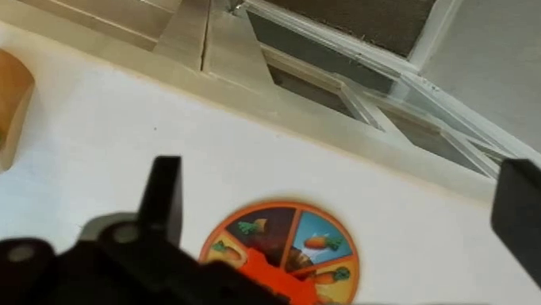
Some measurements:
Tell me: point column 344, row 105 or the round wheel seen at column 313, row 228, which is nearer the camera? The round wheel seen at column 313, row 228 is closer.
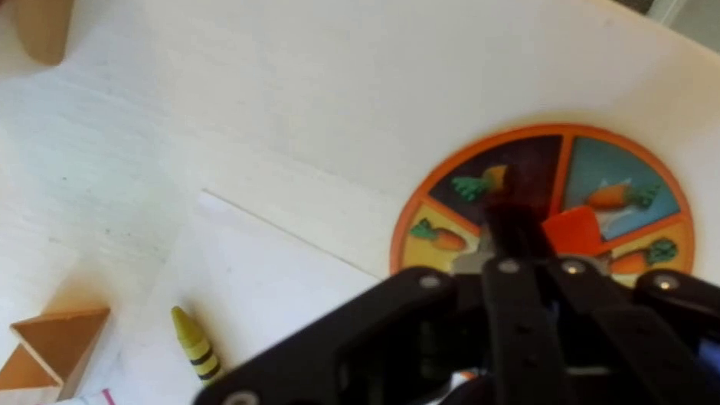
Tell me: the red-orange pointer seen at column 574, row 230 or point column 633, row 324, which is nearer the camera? Point column 633, row 324 is closer.
